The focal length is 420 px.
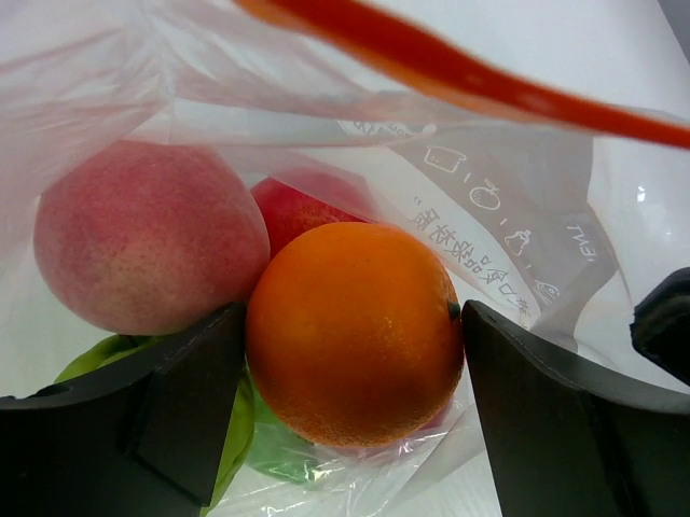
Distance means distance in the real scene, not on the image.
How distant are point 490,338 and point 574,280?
0.721 ft

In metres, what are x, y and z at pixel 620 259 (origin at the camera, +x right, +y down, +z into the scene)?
(0.207, 0.000, 0.320)

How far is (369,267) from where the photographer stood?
12.6cm

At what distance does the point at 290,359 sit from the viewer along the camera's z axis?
0.395ft

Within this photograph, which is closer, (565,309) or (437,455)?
(437,455)

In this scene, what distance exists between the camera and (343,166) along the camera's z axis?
0.264 metres

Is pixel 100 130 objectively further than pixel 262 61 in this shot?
No

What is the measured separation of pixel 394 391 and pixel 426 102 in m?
0.222

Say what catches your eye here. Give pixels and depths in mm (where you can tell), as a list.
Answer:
- red fruit (302, 207)
- orange fruit (356, 355): 116 mm

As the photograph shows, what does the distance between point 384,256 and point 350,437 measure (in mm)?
54

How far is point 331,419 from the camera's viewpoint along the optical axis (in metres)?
0.120

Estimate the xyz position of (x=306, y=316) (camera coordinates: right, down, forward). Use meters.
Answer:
(-0.012, 0.016, 0.120)

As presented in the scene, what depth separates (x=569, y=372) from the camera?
85 mm

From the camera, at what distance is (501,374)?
0.357 ft

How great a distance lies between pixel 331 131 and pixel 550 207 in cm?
16.7

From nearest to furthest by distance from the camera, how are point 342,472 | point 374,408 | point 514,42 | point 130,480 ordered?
point 130,480 → point 374,408 → point 342,472 → point 514,42

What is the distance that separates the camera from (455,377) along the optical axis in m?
0.132

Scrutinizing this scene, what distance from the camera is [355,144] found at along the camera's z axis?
0.266 meters
